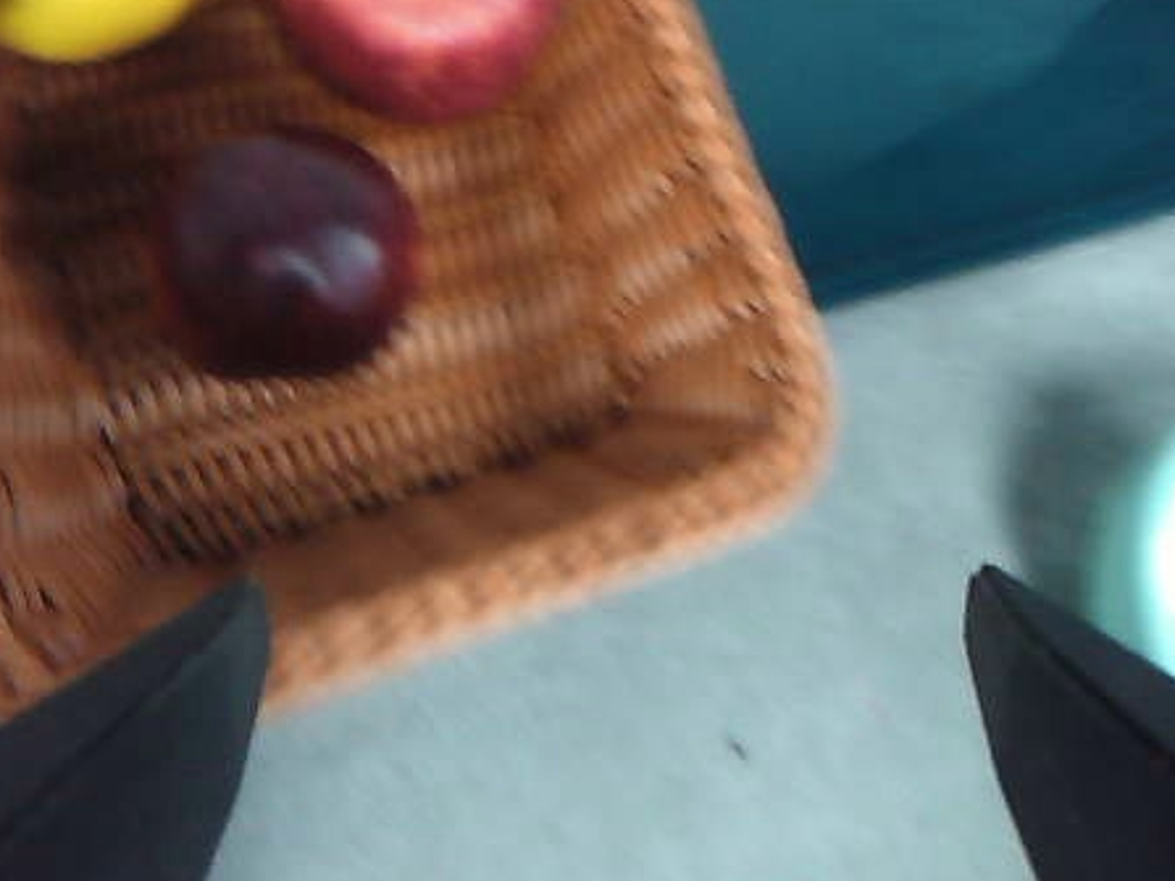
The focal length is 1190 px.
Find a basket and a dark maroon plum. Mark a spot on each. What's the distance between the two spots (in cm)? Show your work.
Basket: pixel (592, 403), depth ≈ 32.6 cm
Dark maroon plum: pixel (290, 232), depth ≈ 24.9 cm
Gap across the image ≈ 7.4 cm
Depth gap = 32.6 - 24.9 = 7.7 cm
Distance = √(gap across the image² + depth gap²) = √(7.4² + 7.7²) = 10.7 cm
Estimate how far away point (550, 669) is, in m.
0.313
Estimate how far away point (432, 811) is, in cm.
29.6
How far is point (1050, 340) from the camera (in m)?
0.384
